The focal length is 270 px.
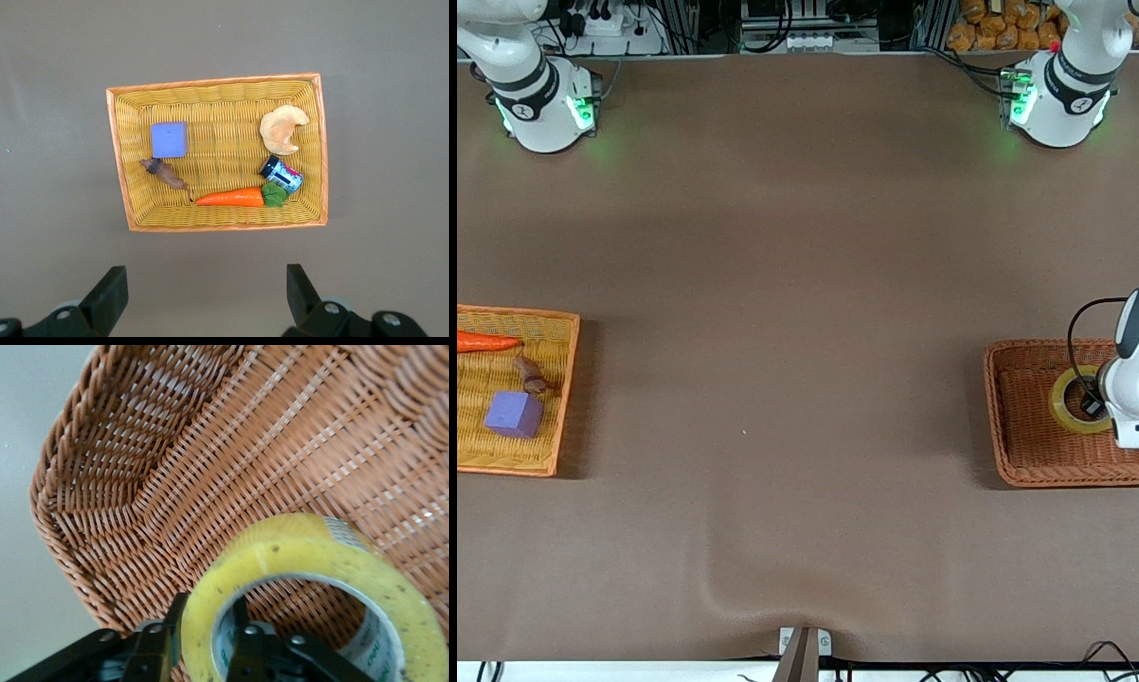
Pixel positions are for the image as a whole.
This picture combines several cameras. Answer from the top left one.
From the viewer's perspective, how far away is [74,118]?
0.576 meters

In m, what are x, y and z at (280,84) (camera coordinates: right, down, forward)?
(0.098, -0.154, 0.491)

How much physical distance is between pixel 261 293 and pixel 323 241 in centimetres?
18.2

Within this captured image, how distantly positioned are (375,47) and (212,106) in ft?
1.089

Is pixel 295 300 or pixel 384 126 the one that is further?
pixel 384 126

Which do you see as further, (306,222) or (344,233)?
(344,233)

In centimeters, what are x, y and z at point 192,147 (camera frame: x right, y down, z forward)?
(-6.9, -4.7, 56.2)

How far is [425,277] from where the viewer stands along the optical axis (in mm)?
576

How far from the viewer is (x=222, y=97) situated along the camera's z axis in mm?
526

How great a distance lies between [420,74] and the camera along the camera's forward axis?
517 millimetres

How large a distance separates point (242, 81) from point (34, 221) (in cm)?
56.0

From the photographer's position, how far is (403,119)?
1.745ft

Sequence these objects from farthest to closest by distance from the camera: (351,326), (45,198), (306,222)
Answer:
(45,198) → (306,222) → (351,326)

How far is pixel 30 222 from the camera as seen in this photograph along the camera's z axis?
61.7 centimetres

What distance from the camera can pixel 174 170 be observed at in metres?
0.572

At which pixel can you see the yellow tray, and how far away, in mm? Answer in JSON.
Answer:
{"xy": [211, 80], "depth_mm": 481}

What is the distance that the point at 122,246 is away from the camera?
0.610 m

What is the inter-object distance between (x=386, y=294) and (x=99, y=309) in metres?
0.657
